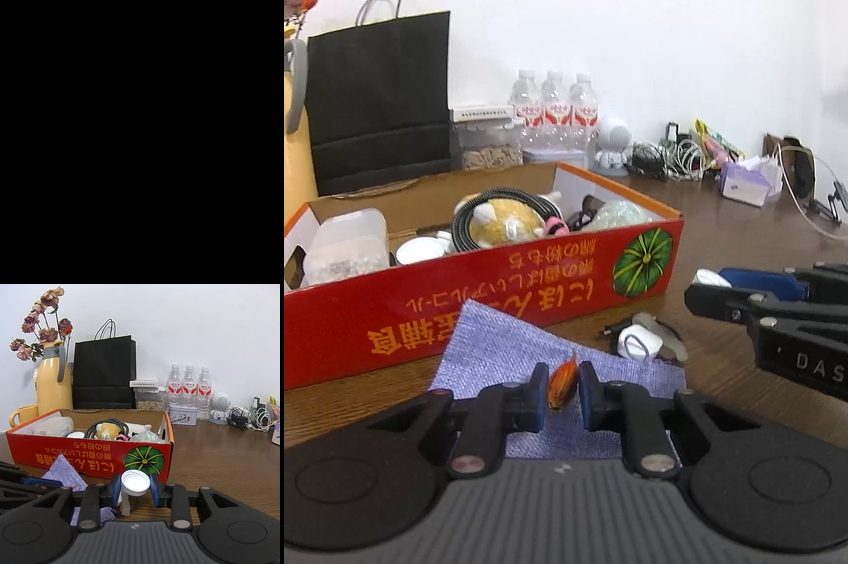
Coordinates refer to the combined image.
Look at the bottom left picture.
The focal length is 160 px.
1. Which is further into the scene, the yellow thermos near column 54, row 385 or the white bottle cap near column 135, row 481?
The yellow thermos
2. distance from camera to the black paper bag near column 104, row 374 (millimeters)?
Approximately 594mm
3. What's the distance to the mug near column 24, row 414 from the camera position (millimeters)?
Approximately 490mm
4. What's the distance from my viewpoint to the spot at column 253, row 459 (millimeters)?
Approximately 312mm
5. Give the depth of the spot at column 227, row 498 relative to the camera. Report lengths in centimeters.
Approximately 7.0cm
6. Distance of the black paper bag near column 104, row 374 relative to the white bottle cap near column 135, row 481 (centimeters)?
Approximately 54.0cm
